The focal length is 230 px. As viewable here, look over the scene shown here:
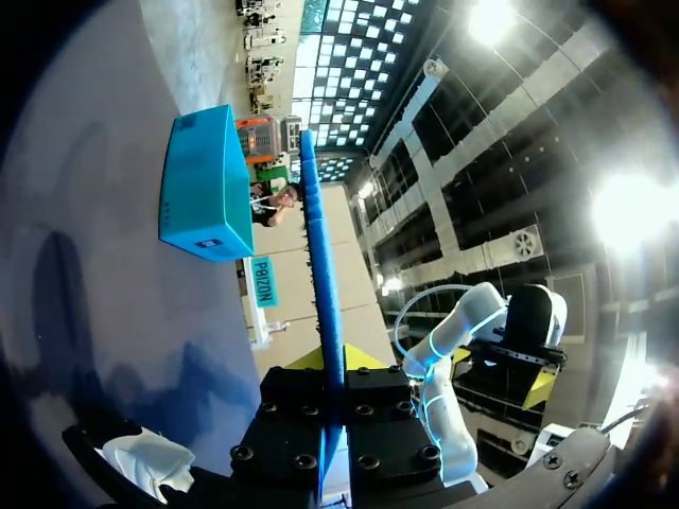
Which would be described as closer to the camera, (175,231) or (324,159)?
(175,231)

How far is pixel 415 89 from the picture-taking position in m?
5.254

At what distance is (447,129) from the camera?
4.645 m

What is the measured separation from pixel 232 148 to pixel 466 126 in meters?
5.770

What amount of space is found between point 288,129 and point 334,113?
4459 mm

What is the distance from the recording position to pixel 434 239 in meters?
5.944

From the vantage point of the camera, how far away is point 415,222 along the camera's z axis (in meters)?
6.568

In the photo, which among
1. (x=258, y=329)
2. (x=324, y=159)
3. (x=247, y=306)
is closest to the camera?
(x=258, y=329)

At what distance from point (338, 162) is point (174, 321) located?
8.570m

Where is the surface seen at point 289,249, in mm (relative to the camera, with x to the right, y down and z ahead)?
(-550, -114, 2507)

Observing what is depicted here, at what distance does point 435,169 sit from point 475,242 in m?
2.229

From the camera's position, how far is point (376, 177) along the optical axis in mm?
7690

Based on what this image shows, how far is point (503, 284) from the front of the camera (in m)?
4.230

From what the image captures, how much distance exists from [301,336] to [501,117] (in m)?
5.664

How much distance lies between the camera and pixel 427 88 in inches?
185.36

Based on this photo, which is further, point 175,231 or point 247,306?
point 247,306

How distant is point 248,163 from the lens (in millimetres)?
3285

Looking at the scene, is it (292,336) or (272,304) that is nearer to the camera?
(272,304)

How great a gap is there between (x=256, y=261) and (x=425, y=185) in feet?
17.859

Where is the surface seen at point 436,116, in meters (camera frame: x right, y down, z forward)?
(2.726, -3.959, 4.811)

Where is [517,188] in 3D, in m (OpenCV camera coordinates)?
(3.890, -1.550, 3.516)

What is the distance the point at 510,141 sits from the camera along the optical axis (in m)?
3.319

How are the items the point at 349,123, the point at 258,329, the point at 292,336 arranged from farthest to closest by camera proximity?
1. the point at 349,123
2. the point at 292,336
3. the point at 258,329
